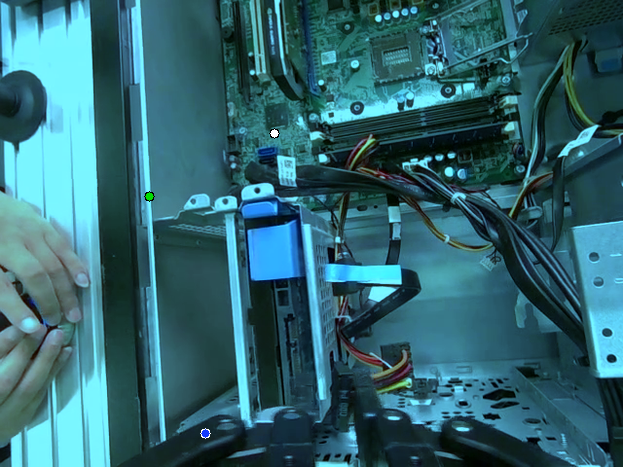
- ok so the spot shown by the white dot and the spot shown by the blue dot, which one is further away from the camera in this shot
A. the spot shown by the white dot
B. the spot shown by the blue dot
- A
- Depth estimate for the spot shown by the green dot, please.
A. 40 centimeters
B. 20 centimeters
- B
